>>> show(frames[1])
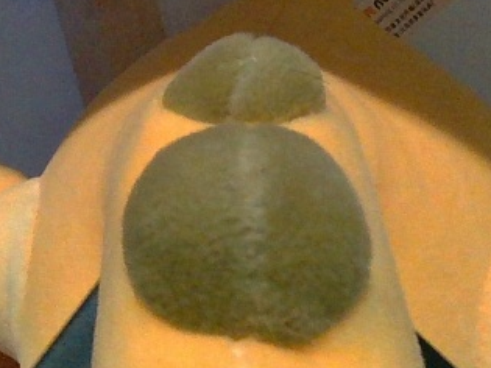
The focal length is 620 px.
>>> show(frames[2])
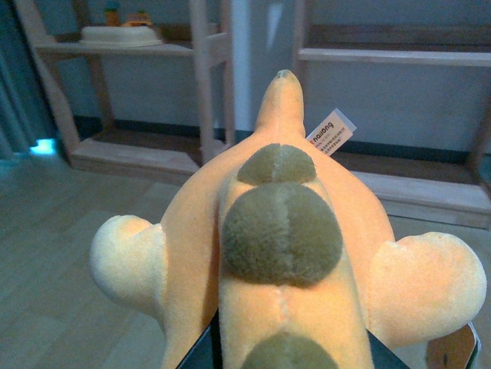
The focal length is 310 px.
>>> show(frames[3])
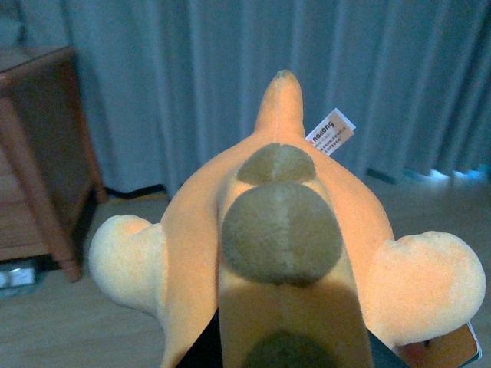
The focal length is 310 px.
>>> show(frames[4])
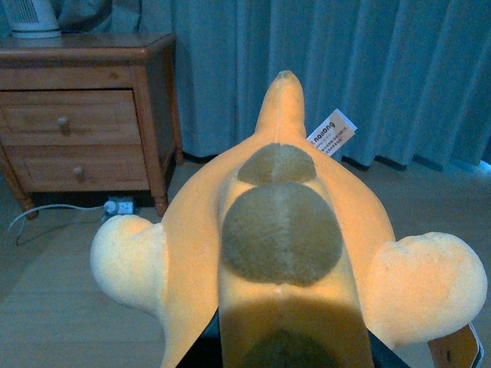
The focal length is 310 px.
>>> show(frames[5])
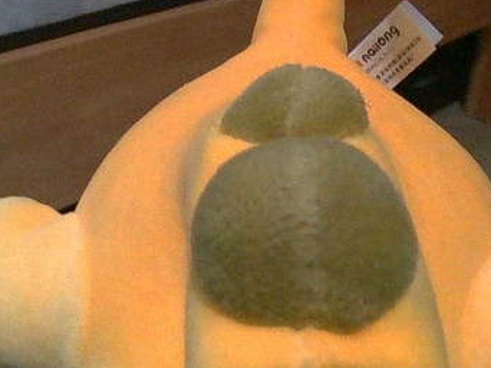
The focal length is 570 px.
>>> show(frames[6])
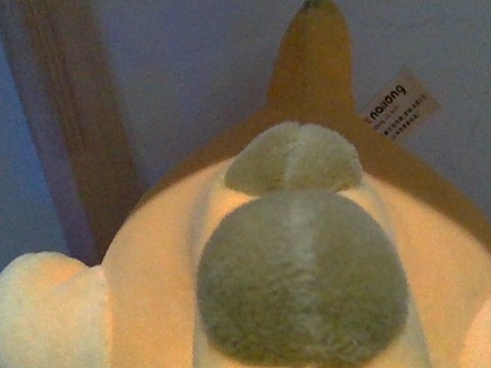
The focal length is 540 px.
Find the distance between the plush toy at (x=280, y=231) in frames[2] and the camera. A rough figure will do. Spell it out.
Sixty-four millimetres.
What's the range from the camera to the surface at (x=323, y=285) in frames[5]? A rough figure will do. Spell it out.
Sixty-two millimetres.
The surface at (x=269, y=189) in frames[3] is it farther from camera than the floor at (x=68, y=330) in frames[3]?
No.
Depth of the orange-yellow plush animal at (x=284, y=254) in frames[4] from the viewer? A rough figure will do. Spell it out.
Sixty-four millimetres.
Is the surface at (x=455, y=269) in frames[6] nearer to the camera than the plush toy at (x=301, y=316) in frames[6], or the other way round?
The plush toy at (x=301, y=316) in frames[6].
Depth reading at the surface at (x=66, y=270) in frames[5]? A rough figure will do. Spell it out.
One hundred twenty-seven millimetres.
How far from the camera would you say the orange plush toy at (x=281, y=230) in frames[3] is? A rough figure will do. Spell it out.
Sixty millimetres.
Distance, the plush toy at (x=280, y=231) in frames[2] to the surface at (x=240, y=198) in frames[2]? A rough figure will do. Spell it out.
Thirteen millimetres.
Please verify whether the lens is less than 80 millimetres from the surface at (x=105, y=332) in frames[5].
No.
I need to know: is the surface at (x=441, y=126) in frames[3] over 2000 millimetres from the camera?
No.
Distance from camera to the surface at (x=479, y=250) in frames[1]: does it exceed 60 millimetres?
Yes.
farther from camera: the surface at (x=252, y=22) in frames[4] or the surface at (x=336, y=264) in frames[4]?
The surface at (x=252, y=22) in frames[4].
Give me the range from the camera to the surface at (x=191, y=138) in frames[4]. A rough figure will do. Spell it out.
One thousand two hundred thirty-nine millimetres.
